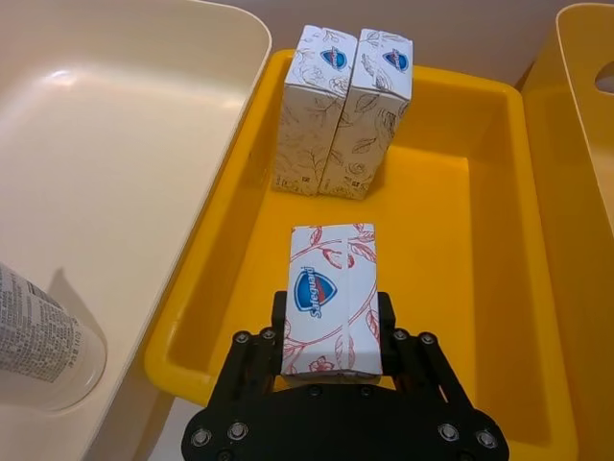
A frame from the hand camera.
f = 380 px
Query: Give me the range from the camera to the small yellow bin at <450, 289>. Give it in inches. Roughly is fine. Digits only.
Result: 10
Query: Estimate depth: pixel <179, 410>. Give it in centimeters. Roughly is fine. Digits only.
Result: 21
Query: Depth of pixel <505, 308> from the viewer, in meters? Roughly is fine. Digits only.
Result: 0.21
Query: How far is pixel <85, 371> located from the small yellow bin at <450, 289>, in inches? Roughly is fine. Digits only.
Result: 9
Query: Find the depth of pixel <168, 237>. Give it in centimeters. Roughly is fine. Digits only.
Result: 27
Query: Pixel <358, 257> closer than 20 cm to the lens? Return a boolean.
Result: True
